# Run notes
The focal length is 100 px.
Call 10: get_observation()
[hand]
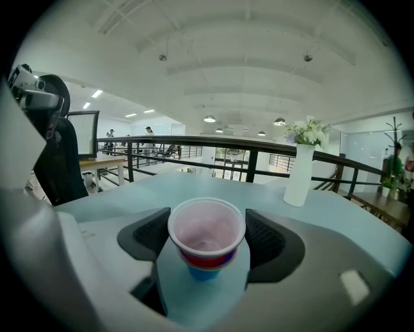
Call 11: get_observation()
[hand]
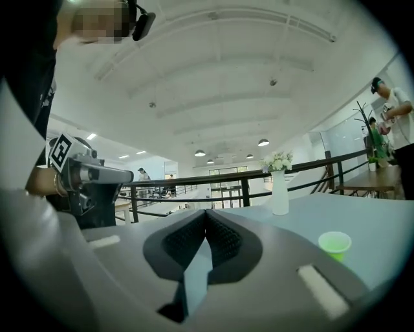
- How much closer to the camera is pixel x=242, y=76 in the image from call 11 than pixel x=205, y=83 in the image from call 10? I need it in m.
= 1.20
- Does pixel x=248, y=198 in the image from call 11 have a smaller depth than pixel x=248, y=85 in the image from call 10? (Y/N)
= Y
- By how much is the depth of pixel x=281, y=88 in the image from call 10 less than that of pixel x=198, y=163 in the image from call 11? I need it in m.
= 4.98
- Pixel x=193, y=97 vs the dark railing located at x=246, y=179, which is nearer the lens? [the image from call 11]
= dark railing located at x=246, y=179
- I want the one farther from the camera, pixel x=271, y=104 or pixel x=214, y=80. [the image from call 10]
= pixel x=271, y=104
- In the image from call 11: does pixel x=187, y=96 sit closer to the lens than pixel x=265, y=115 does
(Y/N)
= Y
